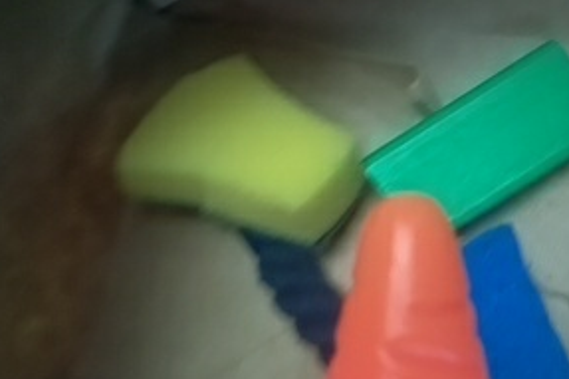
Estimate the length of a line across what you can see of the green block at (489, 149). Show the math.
Actual size ≈ 3.0 cm
Opposite edges: (458, 100), (518, 194)
Size in the image = √((518 − 458)² + (194 − 100)²) = 112 px
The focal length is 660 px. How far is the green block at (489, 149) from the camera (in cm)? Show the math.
Depth = focal length × actual size / size in the image = 660 × 3.0 / 112 = 17.7 cm
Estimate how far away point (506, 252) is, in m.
0.176
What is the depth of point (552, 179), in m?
0.180
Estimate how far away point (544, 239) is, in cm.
18.0
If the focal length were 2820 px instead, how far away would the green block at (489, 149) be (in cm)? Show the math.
Depth = focal length × actual size / size in the image = 2820 × 3.0 / 112 = 75.5 cm
